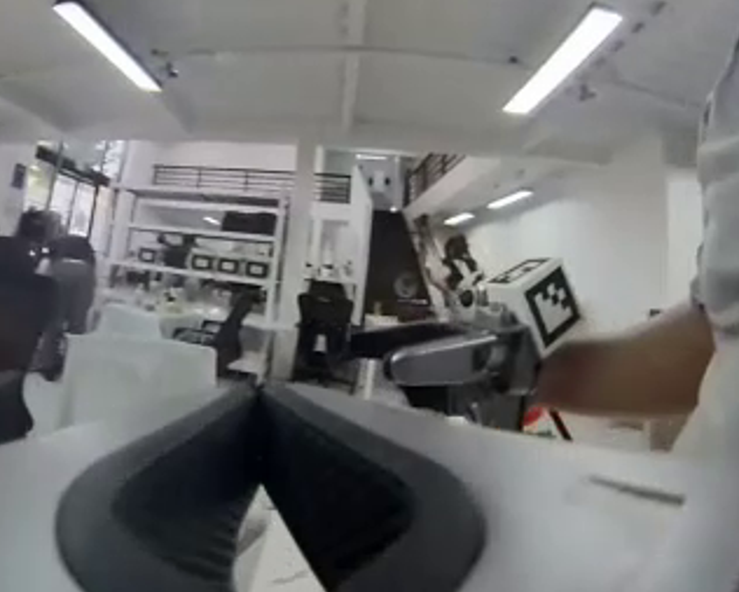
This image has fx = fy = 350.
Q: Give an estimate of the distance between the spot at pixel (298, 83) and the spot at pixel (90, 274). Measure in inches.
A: 99.1
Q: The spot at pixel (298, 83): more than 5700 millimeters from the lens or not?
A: Nope.
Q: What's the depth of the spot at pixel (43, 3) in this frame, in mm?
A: 1169
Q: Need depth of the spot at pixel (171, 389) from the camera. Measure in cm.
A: 93.0
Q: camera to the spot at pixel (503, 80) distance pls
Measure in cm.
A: 278.6
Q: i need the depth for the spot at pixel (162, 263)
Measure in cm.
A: 322.7
